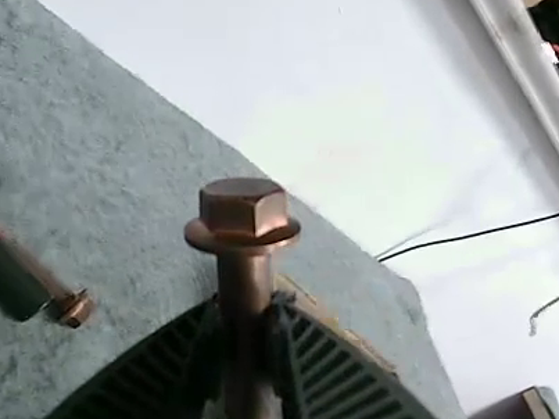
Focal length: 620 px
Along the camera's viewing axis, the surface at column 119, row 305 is 321 mm out.
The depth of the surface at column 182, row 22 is 487 mm.
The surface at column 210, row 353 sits 123 mm from the camera.
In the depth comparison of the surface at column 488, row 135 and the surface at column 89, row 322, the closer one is the surface at column 89, row 322.
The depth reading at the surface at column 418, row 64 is 599 mm.
